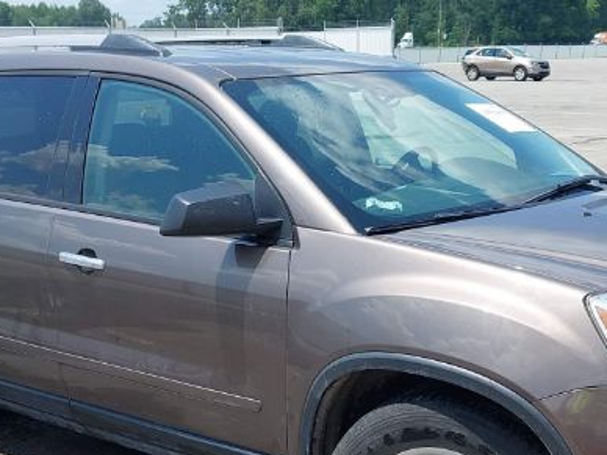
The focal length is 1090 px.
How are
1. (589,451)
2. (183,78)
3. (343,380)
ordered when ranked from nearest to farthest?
(589,451)
(343,380)
(183,78)

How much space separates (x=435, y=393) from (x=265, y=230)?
2.54 ft

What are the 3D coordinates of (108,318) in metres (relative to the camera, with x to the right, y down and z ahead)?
(-0.71, 0.33, 3.96)

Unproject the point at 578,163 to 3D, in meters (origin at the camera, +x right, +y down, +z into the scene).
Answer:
(1.13, -0.26, 4.50)

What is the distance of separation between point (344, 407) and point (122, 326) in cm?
95

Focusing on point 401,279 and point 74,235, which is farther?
point 74,235

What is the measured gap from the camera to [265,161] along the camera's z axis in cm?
363

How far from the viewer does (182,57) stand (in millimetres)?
4152

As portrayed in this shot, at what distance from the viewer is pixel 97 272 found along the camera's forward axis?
13.0 ft

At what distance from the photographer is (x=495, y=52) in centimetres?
5240

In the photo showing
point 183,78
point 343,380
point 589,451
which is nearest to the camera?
point 589,451

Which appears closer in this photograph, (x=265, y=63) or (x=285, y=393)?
(x=285, y=393)

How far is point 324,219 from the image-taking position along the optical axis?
345 centimetres

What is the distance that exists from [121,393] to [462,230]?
56.6 inches

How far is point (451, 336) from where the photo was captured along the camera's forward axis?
3.02 metres

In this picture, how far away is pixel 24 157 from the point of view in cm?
442

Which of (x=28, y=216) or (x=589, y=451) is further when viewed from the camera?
(x=28, y=216)

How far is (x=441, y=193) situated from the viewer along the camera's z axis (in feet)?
12.3

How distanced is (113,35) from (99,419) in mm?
1556

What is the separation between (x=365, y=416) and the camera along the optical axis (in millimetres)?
3273

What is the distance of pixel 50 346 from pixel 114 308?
44cm

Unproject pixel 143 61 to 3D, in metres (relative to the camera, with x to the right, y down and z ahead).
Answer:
(-0.59, -0.61, 4.12)

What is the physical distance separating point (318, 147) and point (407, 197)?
1.15 feet
